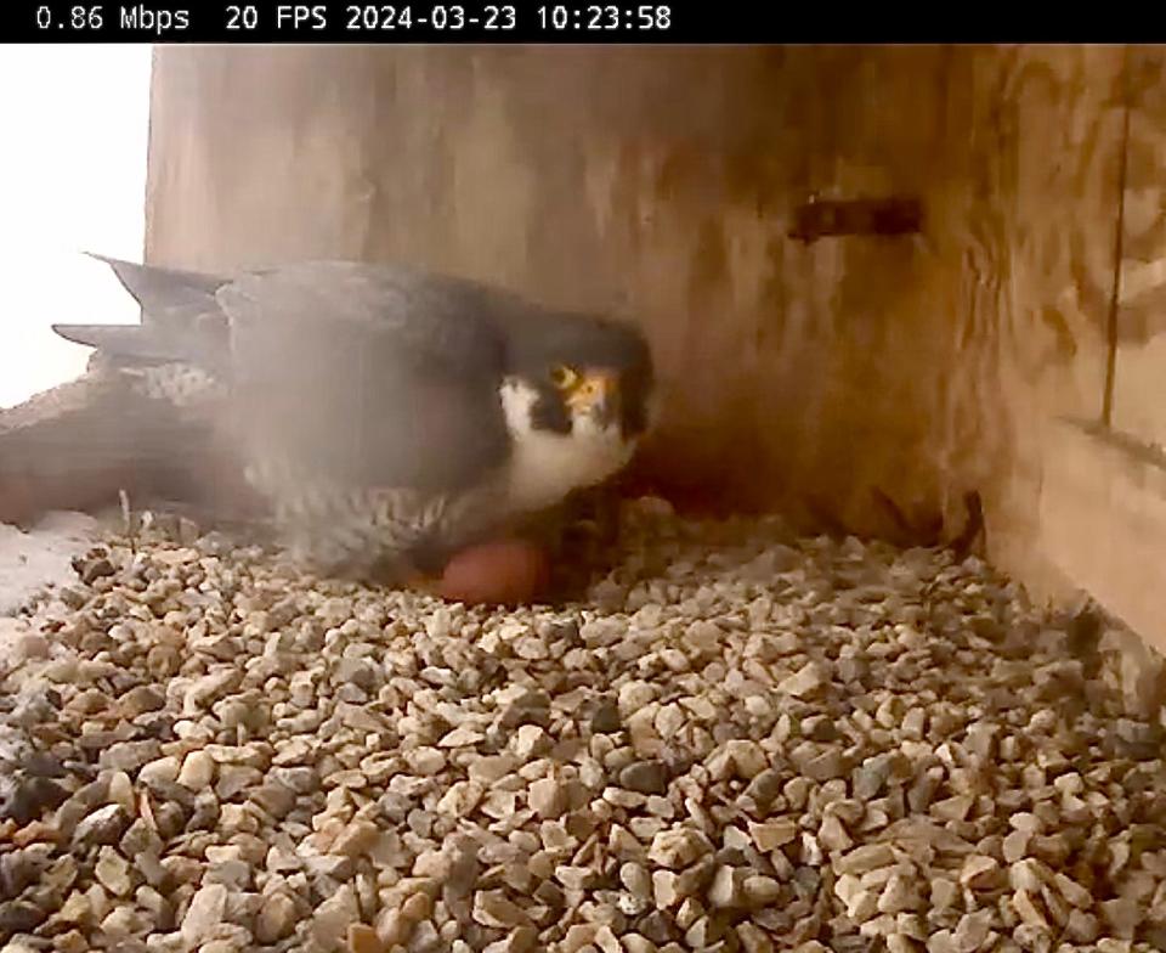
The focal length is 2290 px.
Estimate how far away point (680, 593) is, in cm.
101.9
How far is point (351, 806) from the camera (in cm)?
80.7
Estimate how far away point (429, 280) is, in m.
0.992
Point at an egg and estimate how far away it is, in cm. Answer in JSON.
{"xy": [496, 574], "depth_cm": 99.9}
